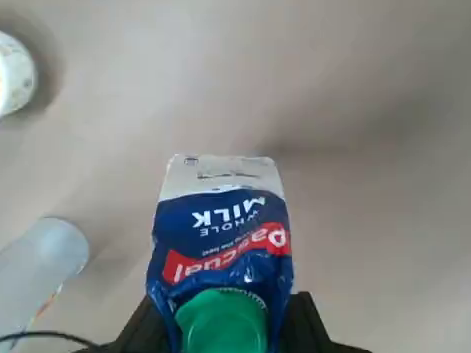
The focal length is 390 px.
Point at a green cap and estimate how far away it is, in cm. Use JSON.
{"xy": [222, 322], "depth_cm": 11.5}
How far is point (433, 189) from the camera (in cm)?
47.4
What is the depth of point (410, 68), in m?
0.43
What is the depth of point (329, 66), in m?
0.43
